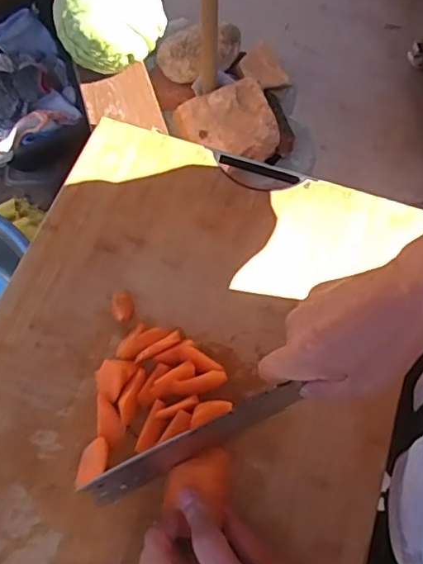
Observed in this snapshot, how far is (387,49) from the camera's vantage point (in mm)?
1628

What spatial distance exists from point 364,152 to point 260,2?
27.62 inches

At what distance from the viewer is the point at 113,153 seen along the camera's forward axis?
0.546 m

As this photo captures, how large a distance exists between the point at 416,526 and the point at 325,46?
5.160 ft

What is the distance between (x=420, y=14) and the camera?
1.684 meters

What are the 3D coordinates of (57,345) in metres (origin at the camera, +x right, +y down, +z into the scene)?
(-0.137, 0.056, 0.474)

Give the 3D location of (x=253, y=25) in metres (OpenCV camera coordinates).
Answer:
(0.138, -0.850, 1.734)

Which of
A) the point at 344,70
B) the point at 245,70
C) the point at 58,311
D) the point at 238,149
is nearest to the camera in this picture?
the point at 58,311

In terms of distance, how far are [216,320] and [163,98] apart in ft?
2.413

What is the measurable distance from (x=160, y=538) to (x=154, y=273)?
226 mm

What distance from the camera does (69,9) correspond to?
53.0 cm

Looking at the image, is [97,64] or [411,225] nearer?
[411,225]

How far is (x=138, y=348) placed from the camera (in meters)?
0.456

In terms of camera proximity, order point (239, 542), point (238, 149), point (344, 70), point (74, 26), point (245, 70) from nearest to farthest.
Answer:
point (239, 542) → point (74, 26) → point (238, 149) → point (245, 70) → point (344, 70)

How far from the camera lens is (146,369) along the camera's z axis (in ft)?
1.495

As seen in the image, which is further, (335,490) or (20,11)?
(20,11)

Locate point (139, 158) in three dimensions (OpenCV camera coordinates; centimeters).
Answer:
(-7.5, -12.9, 54.5)

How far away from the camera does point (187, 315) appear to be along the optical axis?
0.487 m

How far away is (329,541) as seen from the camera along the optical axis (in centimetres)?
42.3

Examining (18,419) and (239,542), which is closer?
(239,542)

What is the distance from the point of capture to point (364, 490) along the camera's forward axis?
43.7cm

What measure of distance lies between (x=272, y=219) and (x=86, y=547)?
31.8 cm

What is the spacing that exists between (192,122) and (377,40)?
98.1 cm
